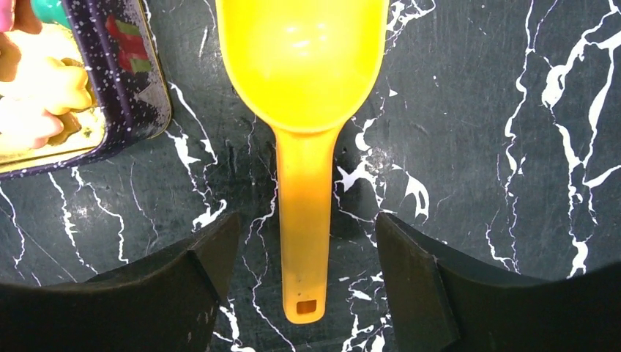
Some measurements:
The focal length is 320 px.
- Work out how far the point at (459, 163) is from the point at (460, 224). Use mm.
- 37 millimeters.
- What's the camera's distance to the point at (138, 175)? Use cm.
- 16 centimeters.
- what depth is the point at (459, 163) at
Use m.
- 0.17 meters.
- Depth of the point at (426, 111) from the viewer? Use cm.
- 16 centimeters.
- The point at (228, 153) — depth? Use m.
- 0.16 meters.
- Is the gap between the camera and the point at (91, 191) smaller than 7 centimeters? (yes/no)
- No.
